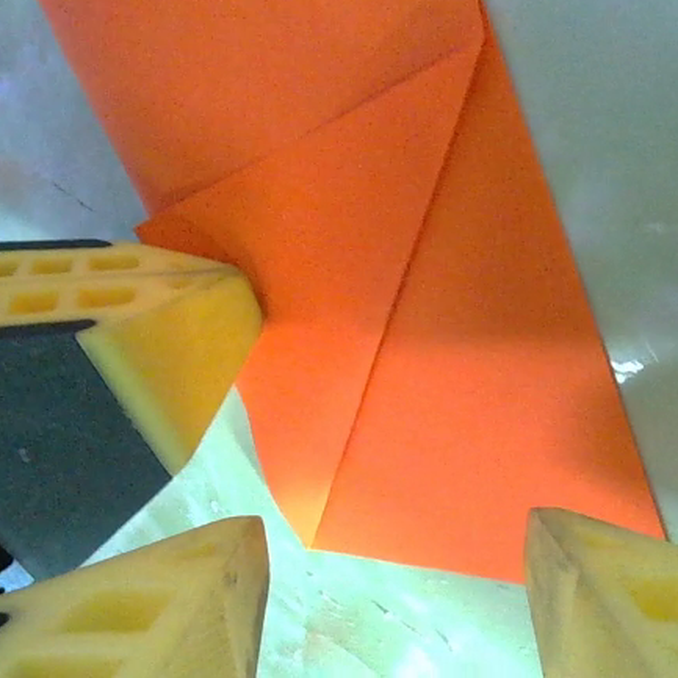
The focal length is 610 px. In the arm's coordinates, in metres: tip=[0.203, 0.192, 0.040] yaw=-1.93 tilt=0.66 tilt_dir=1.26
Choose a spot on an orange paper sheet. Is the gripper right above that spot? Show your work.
Orange paper sheet: pixel (302, 97)
Where the gripper would land: (491, 440)
Offset right in the picture ≈ -0.039 m
Offset up in the picture ≈ 0.059 m
Picture right, in the arm's axes = (cos(yaw), sin(yaw)) = (cos(-1.93), sin(-1.93)) = (-0.352, -0.936)
Picture up, in the arm's axes = (-sin(yaw), cos(yaw)) = (0.936, -0.352)
Move = offset right × picture right + offset up × picture up = -0.039 × (-0.352, -0.936) + 0.059 × (0.936, -0.352) = (0.069, 0.016) m
Goal = tip + move = (0.203, 0.192) + (0.069, 0.016) = (0.272, 0.208) m
Distance to move = √(0.069² + 0.016²) = 0.071 m
Lined up (within 0.02 m)? 0.071 ≥ 0.02, so no
